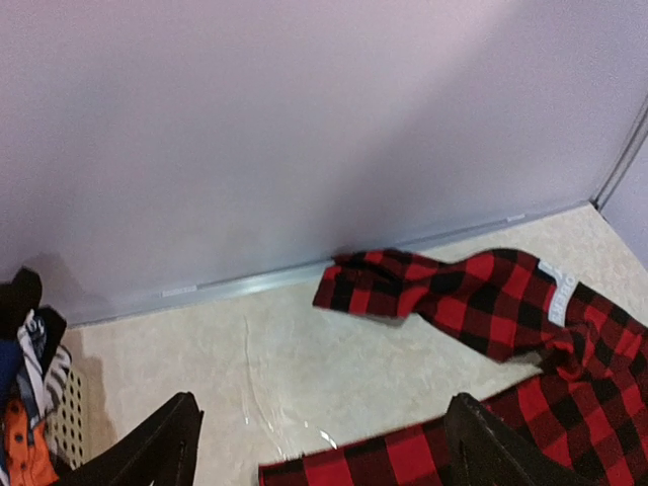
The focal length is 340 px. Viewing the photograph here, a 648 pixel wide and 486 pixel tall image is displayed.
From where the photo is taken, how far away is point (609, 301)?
0.366m

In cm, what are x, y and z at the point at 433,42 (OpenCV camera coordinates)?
(9.7, -16.9, 25.5)

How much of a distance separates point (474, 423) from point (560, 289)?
0.428 meters

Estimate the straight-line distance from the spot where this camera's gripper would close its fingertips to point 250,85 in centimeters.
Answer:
23.4

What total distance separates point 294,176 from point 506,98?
0.818 ft

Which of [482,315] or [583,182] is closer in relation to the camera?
[482,315]

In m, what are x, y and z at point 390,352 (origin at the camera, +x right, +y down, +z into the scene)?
(0.073, 0.122, 0.347)

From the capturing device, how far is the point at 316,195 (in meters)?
0.350

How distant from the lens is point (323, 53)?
0.241m

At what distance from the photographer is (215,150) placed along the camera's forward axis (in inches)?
10.90

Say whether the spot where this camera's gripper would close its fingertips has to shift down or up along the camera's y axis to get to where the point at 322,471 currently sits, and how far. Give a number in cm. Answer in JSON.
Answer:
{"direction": "down", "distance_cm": 15.5}

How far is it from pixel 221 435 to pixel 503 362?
31.0 cm

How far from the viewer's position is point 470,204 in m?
0.439

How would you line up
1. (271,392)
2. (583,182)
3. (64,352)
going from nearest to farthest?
(64,352)
(271,392)
(583,182)

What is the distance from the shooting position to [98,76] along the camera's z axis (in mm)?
196

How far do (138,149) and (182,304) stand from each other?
0.633ft

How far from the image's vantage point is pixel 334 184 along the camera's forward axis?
0.345m

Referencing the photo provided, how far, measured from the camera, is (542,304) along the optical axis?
38.8 centimetres

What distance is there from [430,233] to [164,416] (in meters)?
0.432

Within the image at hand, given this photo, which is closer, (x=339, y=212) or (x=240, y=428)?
(x=240, y=428)

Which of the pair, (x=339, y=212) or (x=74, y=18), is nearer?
(x=74, y=18)

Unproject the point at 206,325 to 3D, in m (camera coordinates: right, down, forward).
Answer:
(-0.127, 0.097, 0.357)

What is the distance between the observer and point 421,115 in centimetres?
31.2

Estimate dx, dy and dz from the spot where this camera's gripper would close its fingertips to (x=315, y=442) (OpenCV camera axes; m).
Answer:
(-0.006, 0.137, 0.188)

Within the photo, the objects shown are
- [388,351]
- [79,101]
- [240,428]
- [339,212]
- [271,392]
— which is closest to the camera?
[79,101]

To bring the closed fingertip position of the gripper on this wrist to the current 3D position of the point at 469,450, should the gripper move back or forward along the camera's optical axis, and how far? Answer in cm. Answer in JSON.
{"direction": "back", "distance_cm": 1.7}

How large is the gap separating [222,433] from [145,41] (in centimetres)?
33.5
